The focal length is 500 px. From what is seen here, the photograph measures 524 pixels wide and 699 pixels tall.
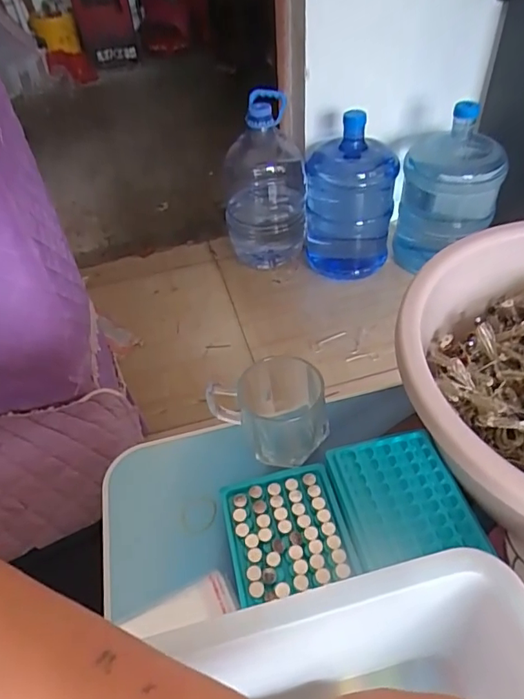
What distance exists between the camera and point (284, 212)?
140.9cm

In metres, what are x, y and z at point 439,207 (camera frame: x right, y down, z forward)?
(0.485, -0.388, 1.370)

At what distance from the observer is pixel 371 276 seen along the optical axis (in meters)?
1.413

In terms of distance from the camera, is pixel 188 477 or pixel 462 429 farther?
pixel 188 477

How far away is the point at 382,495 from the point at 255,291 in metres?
1.059

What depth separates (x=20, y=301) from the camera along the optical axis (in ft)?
1.844

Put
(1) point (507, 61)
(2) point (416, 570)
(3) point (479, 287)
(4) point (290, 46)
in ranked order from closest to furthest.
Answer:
(2) point (416, 570)
(3) point (479, 287)
(1) point (507, 61)
(4) point (290, 46)

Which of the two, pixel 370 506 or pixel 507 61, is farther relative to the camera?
pixel 507 61

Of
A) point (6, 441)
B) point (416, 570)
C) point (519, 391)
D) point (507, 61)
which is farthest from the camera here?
point (507, 61)

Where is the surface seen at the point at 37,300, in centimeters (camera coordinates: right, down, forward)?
(-25.8, -5.6, 57.7)

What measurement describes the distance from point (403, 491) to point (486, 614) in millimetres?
136

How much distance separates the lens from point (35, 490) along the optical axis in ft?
1.797

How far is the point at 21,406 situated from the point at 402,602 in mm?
531

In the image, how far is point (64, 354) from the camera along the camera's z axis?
0.616 meters

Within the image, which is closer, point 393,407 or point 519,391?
point 519,391

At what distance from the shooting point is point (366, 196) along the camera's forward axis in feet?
4.125

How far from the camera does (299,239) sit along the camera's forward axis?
1468 millimetres

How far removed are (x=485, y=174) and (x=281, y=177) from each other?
0.514m

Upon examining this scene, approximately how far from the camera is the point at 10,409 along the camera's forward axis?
0.638 metres

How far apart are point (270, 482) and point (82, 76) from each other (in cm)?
236.8

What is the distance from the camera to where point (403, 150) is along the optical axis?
4.772 ft

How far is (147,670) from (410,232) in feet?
4.623

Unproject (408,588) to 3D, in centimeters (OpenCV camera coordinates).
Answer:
(8.3, 13.5, 28.2)
